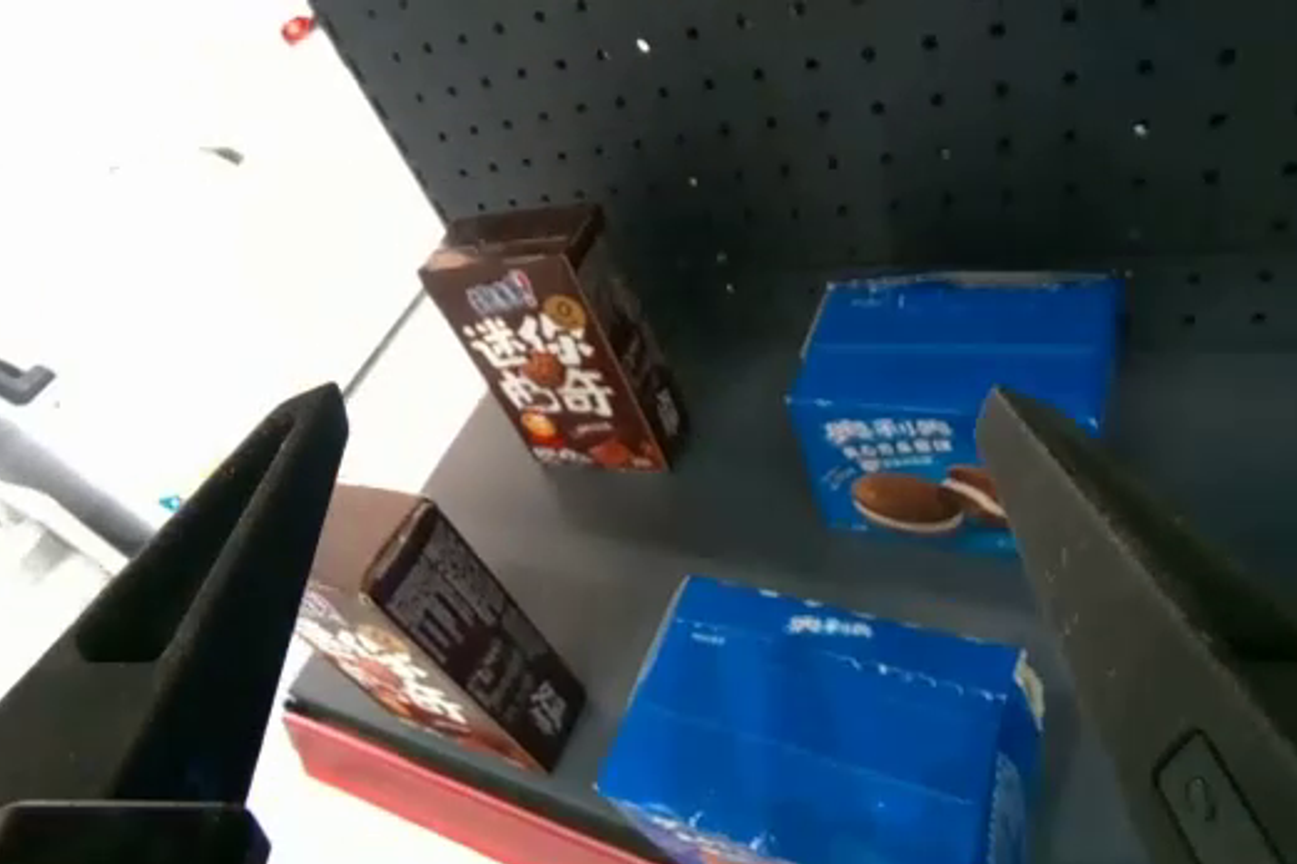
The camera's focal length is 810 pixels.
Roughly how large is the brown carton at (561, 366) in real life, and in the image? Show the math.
Actual span ≈ 15.0 cm
Edge pixels: (498, 214), (604, 467)
Span in pixels = √((604 - 498)² + (467 - 214)²) = 274 px
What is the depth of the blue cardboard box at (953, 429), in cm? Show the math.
Actual span ≈ 11.2 cm
Edge pixels: (953, 275), (953, 541)
Span in pixels = 541 - 275 = 266 px
Depth = focal length · actual span / span in pixels = 810 · 11.2 / 266 = 34.1 cm
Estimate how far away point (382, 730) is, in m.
0.406
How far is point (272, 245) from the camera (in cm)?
180.8
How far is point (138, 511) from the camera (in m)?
1.625
